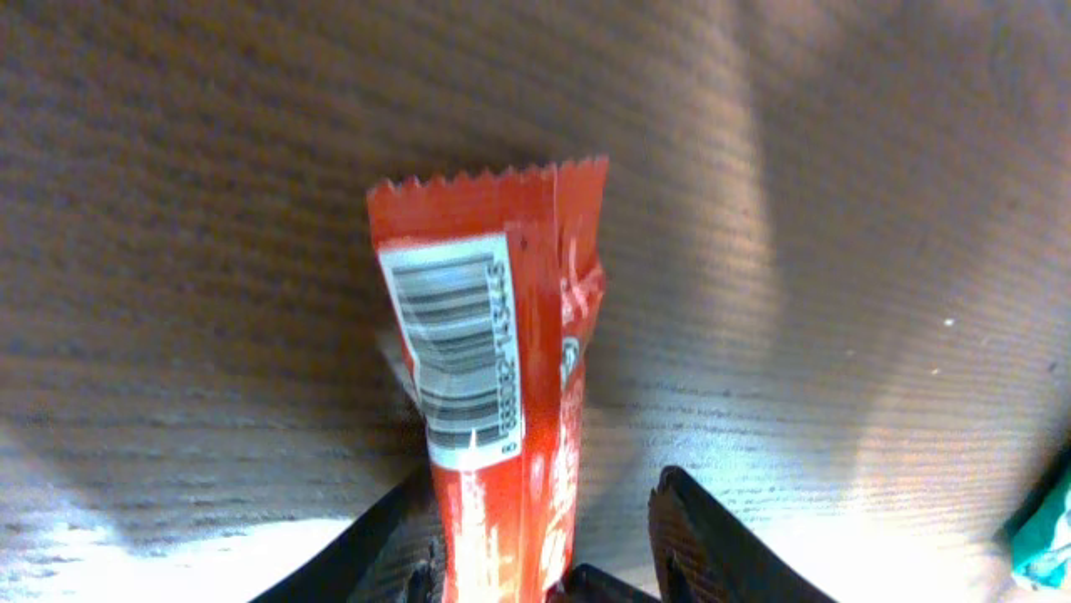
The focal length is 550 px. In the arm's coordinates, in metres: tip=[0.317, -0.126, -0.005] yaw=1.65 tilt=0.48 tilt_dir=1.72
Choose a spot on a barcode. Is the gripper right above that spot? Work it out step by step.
Barcode: pixel (447, 278)
Going straight down, the gripper lands at: (533, 494)
Error right in the image ≈ -0.014 m
Error up in the image ≈ 0.044 m
Image right, in the arm's axes = (cos(yaw), sin(yaw)) = (cos(1.65), sin(1.65)) = (-0.079, 0.997)
Image up, in the arm's axes = (-sin(yaw), cos(yaw)) = (-0.997, -0.079)
Move = error right × image right + error up × image up = -0.014 × (-0.079, 0.997) + 0.044 × (-0.997, -0.079) = (-0.043, -0.017) m
New position = tip + move = (0.317, -0.126) + (-0.043, -0.017) = (0.274, -0.143) m
Distance to move = √((-0.043)² + (-0.017)²) = 0.046 m
Lined up (within 0.02 m)? 0.046 ≥ 0.02, so no
